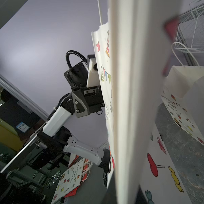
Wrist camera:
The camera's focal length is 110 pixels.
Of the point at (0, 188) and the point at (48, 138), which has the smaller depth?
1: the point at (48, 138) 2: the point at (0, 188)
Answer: 1
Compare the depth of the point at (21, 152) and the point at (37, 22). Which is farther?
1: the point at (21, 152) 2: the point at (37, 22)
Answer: 1
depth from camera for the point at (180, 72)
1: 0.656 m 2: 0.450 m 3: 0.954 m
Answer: 2
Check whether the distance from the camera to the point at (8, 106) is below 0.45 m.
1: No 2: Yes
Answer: 1
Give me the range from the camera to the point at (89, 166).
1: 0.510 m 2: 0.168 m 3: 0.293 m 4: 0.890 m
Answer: 4
